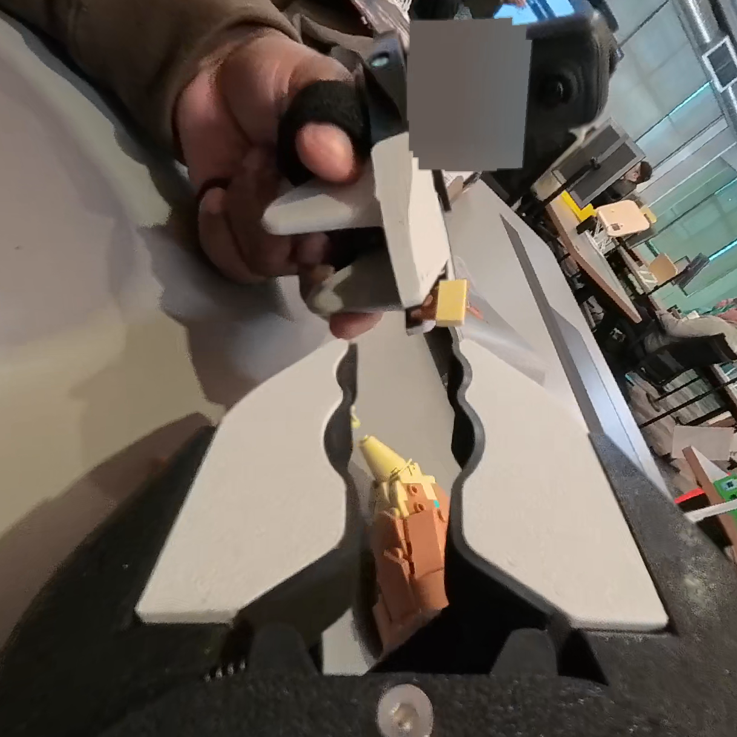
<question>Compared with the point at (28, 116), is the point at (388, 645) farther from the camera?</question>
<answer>no</answer>
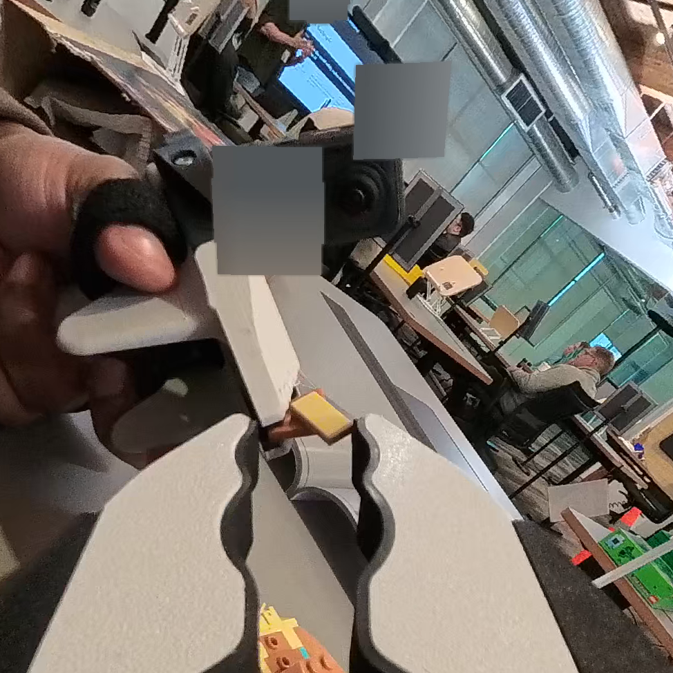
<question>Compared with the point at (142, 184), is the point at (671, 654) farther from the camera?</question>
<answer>yes</answer>
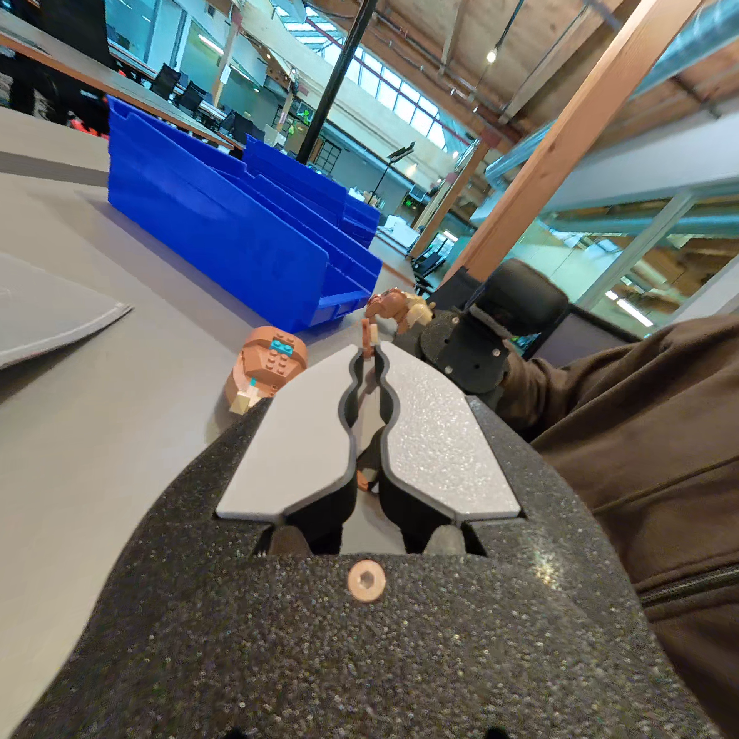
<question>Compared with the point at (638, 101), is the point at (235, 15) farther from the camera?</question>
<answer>yes</answer>
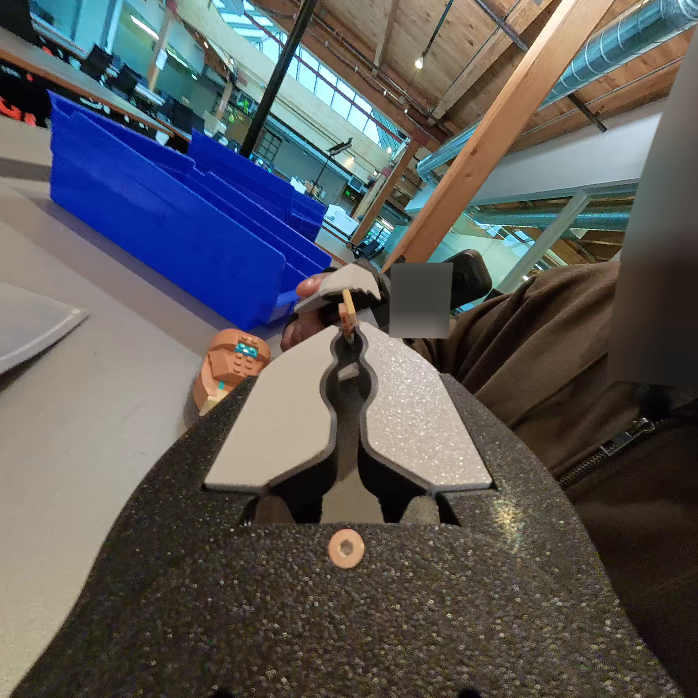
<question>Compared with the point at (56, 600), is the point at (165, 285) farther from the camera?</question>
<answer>yes</answer>
